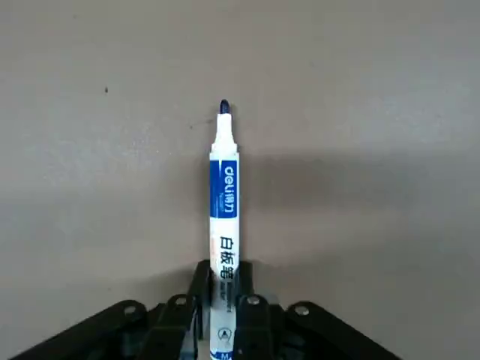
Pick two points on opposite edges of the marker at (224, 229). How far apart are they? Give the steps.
Real size: about 1.4 cm
Edge pixels: (210, 229), (238, 229)
Size in the image = 238 - 210 = 28 px
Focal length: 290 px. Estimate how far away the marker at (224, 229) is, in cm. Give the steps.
Distance from the camera = focal length * real size / size in the image = 290 * 1.4 / 28 = 14.5 cm
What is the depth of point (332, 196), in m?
0.156
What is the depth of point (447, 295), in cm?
16.1
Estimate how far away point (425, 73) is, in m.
0.154
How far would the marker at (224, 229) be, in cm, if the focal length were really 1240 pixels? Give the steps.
Distance from the camera = focal length * real size / size in the image = 1240 * 1.4 / 28 = 62.0 cm
